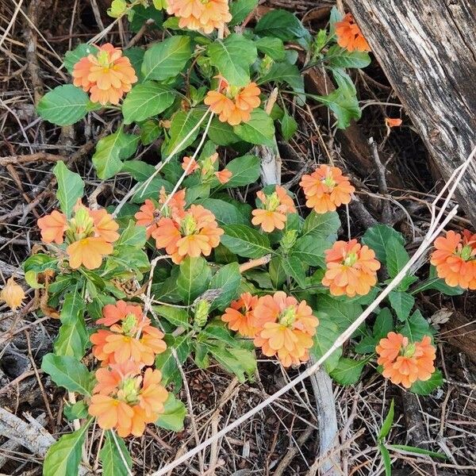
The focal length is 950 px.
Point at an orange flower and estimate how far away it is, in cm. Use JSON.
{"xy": [127, 398], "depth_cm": 66.7}
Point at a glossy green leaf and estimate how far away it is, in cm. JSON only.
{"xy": [233, 58], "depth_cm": 81.1}
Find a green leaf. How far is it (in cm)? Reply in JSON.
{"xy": [72, 328], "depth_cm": 74.5}
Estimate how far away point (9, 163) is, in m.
0.94
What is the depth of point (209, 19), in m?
0.75
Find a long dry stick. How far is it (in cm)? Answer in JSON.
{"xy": [354, 327], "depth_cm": 70.7}
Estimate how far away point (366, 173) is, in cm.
104.4
